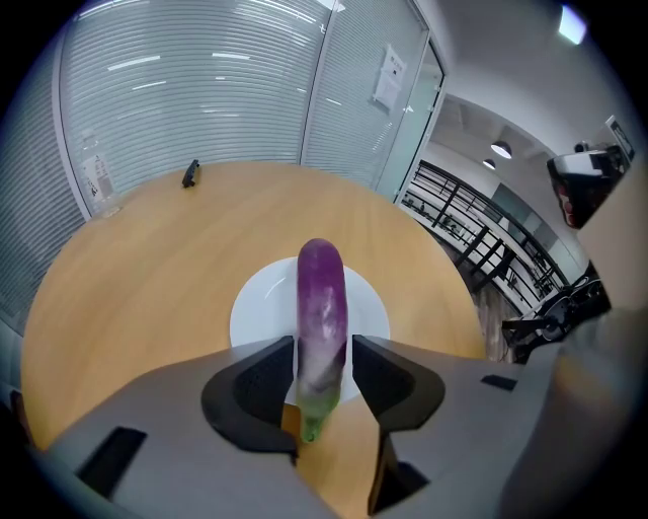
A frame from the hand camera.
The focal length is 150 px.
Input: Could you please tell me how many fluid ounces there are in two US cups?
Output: There are 16 US fluid ounces in two US cups.
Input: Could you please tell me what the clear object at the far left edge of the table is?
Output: It is a clear plastic bottle with a white label.
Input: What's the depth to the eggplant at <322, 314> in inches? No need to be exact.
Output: 4 in
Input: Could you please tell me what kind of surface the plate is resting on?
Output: A light wooden table
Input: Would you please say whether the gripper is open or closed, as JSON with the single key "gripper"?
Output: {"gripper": "open"}
